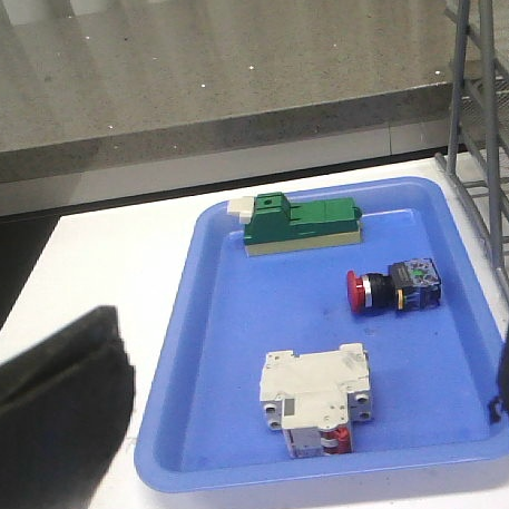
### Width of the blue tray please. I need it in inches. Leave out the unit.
10.0

